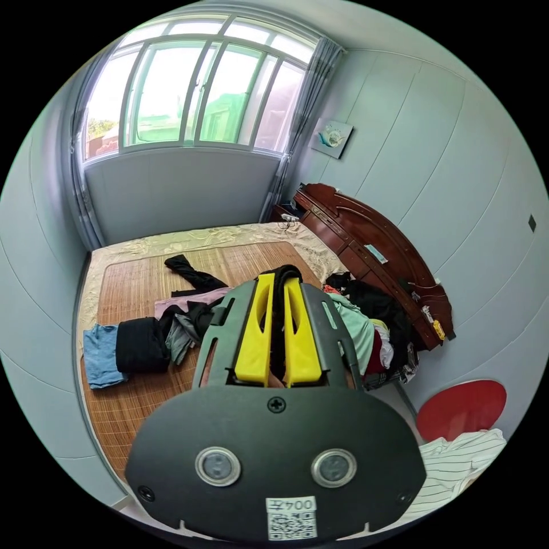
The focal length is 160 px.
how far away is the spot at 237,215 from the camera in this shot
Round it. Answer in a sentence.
The spot at 237,215 appears at a camera distance of 68 inches.

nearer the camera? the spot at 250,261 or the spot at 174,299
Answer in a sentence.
Depth-wise, of the spot at 250,261 and the spot at 174,299, the nearer is the spot at 174,299.

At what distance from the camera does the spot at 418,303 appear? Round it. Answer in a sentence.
Seen from the camera, the spot at 418,303 lies at a depth of 34 inches.

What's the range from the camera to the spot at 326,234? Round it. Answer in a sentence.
From the viewpoint of this photo, the spot at 326,234 is 53 inches away.

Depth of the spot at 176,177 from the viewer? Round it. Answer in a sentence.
The spot at 176,177 lies at roughly 40 inches from the camera.

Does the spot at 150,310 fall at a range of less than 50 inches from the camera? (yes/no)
Yes

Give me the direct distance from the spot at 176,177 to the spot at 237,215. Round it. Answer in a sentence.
The real-world distance between the spot at 176,177 and the spot at 237,215 is approximately 32 inches.

